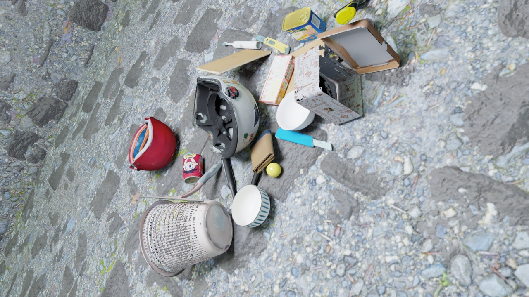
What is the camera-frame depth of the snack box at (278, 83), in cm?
115.3
